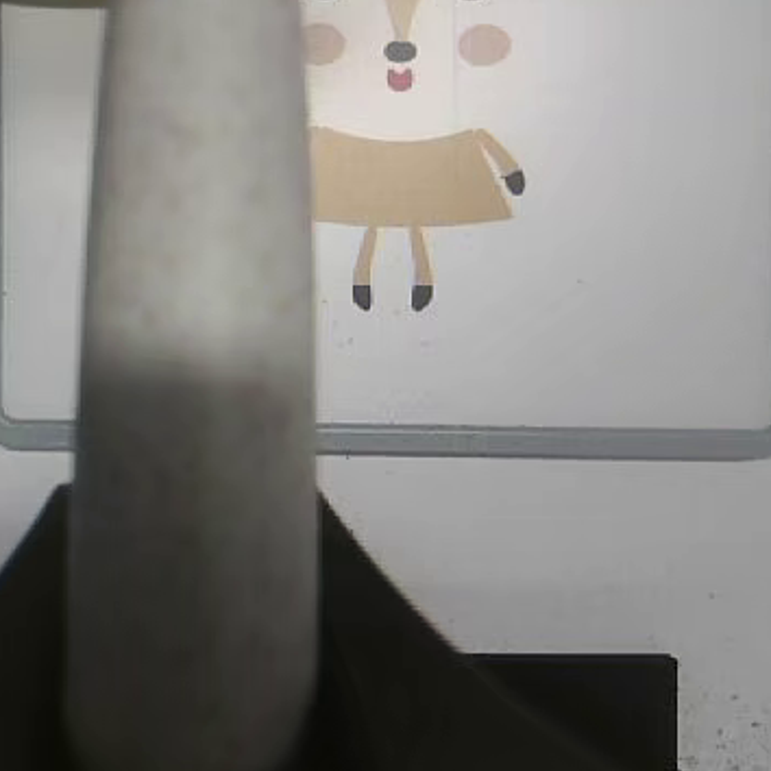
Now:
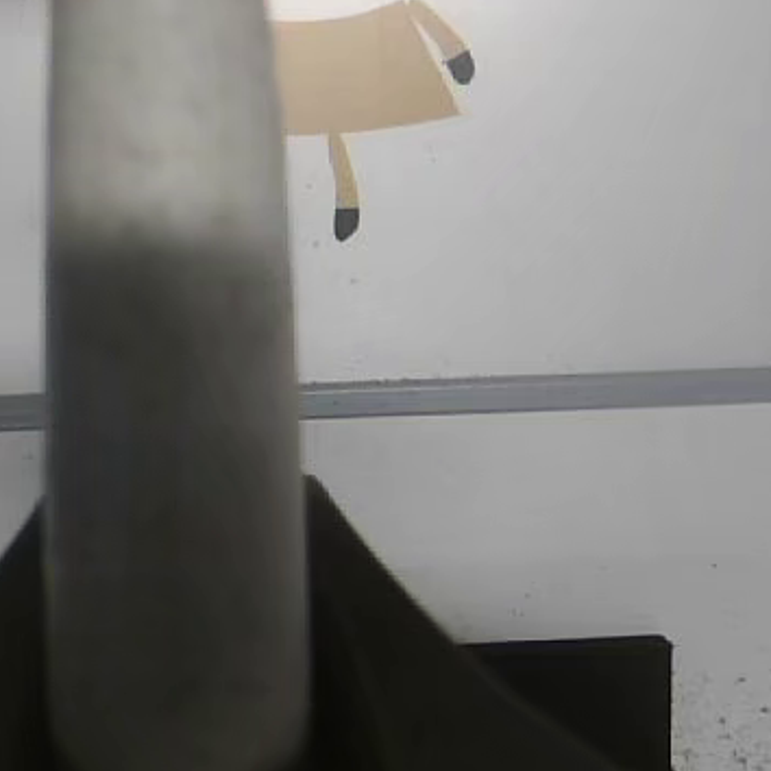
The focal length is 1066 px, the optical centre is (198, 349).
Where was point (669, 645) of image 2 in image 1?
[675, 663]
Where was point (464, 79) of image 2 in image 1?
[517, 191]
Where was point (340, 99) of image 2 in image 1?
[420, 201]
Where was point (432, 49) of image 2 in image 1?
[493, 167]
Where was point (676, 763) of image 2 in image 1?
[681, 768]
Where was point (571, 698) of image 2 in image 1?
[593, 704]
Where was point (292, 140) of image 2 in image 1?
[381, 231]
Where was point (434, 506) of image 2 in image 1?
[482, 533]
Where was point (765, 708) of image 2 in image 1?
[755, 723]
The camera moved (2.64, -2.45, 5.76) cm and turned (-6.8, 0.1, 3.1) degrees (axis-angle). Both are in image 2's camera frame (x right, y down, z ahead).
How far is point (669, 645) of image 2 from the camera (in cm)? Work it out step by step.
Match in image 1: (675, 663)
Lens distortion: small
Corrected for the turn = (675, 663) rotated by (6.8, -0.1, -3.1) degrees = (673, 504)
Parallax in y = 504 - 645 = -141 px
Pixels from centre = 504 - 349 = 155 px
Depth = (focal length · move down - pixels from centre · move ahead) / parallax = (1066 · (-2.45) - 155 · 5.76) / (-141) = (-2611.7 - 892.8) / (-141) = -3504.5 / (-141) = 24.9 cm
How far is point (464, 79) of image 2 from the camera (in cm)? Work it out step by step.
Match in image 1: (517, 191)
Lens distortion: small
Corrected for the turn = (517, 191) rotated by (6.8, -0.1, -3.1) degrees = (511, 41)
Parallax in x = 511 - 464 = 47 px
Pixels from centre = 511 - 198 = 313 px
Depth = (focal length · move right - pixels from centre · move ahead) / parallax = (1066 · 2.64 - 313 · 5.76) / 47 = (2814.24 - 1802.88) / 47 = 1011.36 / 47 = 21.5 cm
